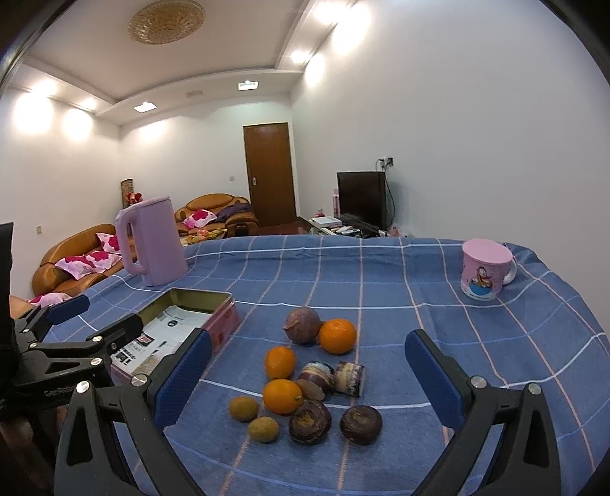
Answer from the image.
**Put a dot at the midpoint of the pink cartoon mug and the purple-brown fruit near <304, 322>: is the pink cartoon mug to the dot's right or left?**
right

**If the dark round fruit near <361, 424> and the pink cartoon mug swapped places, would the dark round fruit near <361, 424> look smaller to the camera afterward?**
yes

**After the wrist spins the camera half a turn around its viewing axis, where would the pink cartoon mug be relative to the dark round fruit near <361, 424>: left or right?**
left

